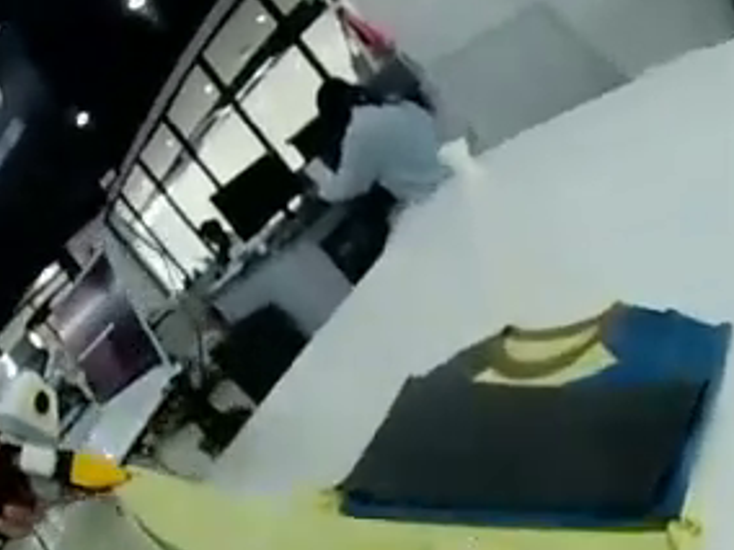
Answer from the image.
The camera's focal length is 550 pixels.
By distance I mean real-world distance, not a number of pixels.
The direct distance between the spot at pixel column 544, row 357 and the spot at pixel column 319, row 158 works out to 2.55 meters.
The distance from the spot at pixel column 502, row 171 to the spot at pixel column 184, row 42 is 4.21 meters.
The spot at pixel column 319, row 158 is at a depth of 2.86 meters.
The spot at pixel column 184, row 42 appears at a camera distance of 4.32 meters.
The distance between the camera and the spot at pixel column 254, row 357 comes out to 2.87 meters.
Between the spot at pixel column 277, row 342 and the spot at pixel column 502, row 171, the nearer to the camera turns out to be the spot at pixel column 502, row 171.
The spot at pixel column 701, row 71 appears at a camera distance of 0.76 meters.
